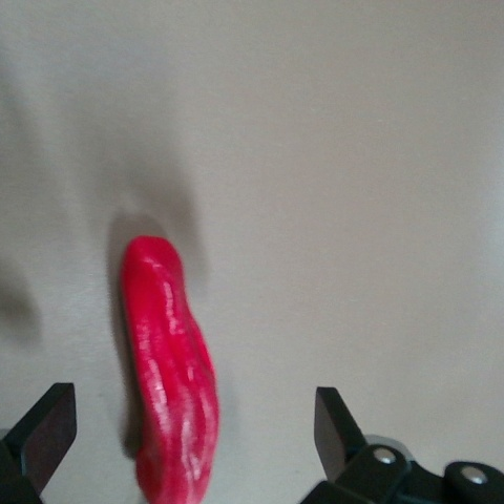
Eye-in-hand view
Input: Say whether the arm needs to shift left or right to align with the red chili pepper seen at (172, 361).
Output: left
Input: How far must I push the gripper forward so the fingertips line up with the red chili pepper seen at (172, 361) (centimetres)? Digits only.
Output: 1.1
